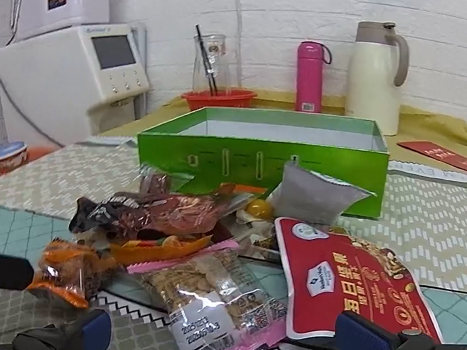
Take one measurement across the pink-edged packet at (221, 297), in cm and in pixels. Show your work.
Actual size ≈ 5.7 cm
Edges: (168, 326), (255, 280)
Apparent size = √((255 - 168)² + (326 - 280)²) = 98 px
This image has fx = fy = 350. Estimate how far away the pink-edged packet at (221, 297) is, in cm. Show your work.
Distance = focal length × actual size / apparent size = 350 × 5.7 / 98 = 20.4 cm
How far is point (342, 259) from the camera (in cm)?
23.2
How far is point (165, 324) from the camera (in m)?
0.224
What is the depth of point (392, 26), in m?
0.612
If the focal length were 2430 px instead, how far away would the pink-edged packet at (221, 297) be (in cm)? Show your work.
Distance = focal length × actual size / apparent size = 2430 × 5.7 / 98 = 141.3 cm
